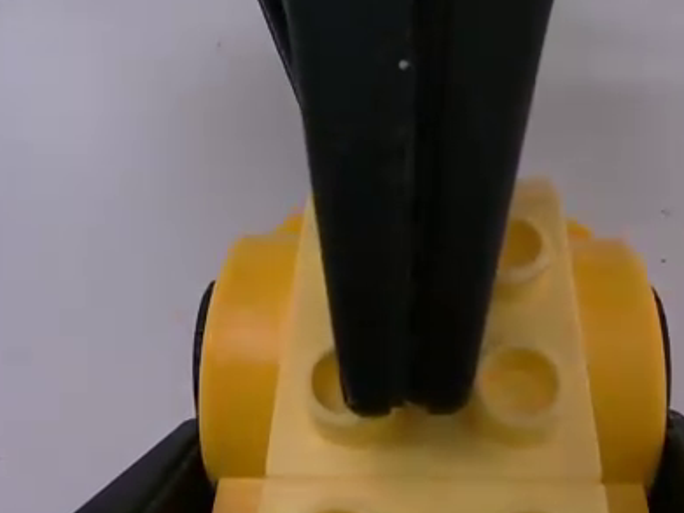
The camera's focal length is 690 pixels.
Is the distance from the camera to the surface at <282, 168> smaller than the distance from the camera to the surface at <483, 412>? Write 1 for yes and 0 for no. 0
Is the distance from the camera to the surface at <209, 340> smaller than the distance from the camera to the surface at <132, 295>? Write 1 for yes and 0 for no. 1
Is the distance from the camera to the surface at <590, 240> smaller than the distance from the camera to the surface at <49, 258>? Write 1 for yes and 0 for no. 1
what depth is the surface at <312, 244> at
Give it in millimetres. 79
Find the real distance, not the image one, between the surface at <132, 295> and the surface at <49, 258>. Give it in millimetres. 20
How much distance lies between the surface at <282, 168> and the surface at <209, 340>, point to point, in millimetres? 71
How far is the surface at <312, 244> located from the surface at <590, 240>, in millimetres? 35
